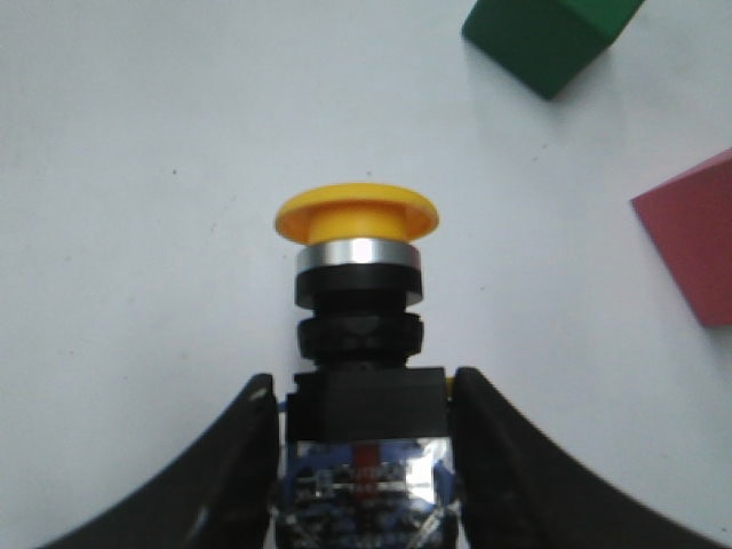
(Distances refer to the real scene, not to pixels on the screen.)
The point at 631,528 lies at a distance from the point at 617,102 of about 222 millimetres.
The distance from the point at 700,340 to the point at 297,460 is 199 millimetres.
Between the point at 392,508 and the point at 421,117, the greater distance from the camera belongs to the point at 421,117.
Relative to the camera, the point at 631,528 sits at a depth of 63 millimetres.
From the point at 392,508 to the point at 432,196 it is 145 millimetres.
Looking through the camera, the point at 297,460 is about 103 millimetres away.
